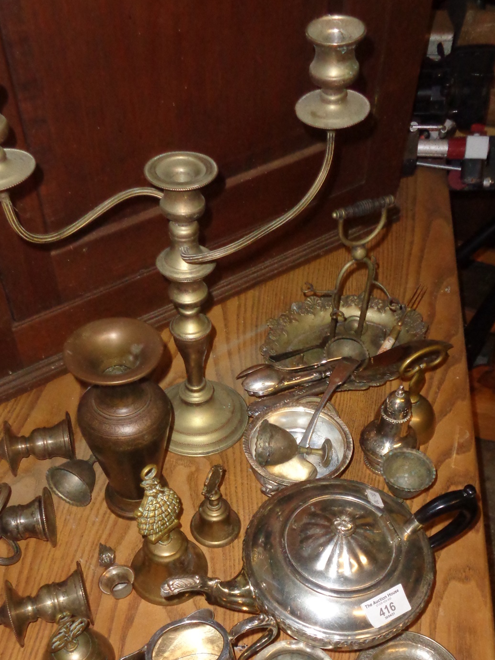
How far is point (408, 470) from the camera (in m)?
0.914
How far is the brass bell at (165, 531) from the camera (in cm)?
81.5
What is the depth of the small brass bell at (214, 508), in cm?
88.1
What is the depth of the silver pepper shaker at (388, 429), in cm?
93.5
